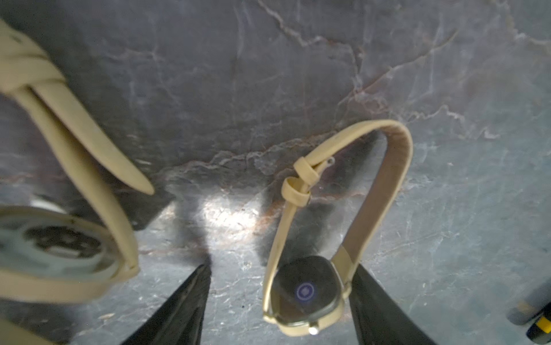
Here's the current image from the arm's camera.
So how much further back is the surface at (491, 220) than the cream-strapped wristwatch located at (304, 293), then? Roughly is fine.
Answer:
2 inches
need distance the surface at (223, 172) to the surface at (170, 138)
Roughly is fine.
Answer:
1 inch
Give the depth of the surface at (426, 125) relative to the camera. Roughly is fine.
Answer:
4 inches
How far is the surface at (426, 125) from the cream-strapped wristwatch located at (304, 293)?
Options: 3 inches | 4 inches
Answer:
4 inches
Is the surface at (460, 38) less than 1 inch from the camera?
Options: Yes | No
Answer:
No
Estimate how far from the lens the surface at (223, 172) is.
Options: 2 inches | 3 inches
Answer:
3 inches
How do the surface at (244, 276) and the surface at (170, 138) compare, which is closer to the camera?
Options: the surface at (170, 138) | the surface at (244, 276)
Answer:
the surface at (170, 138)
